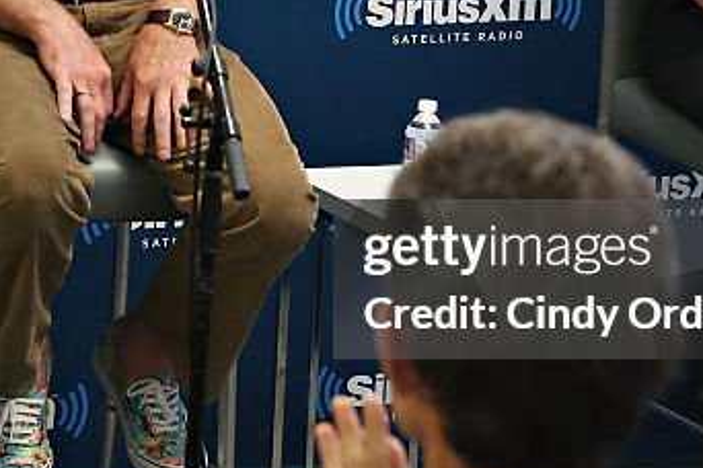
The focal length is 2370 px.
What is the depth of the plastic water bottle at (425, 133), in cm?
379.4
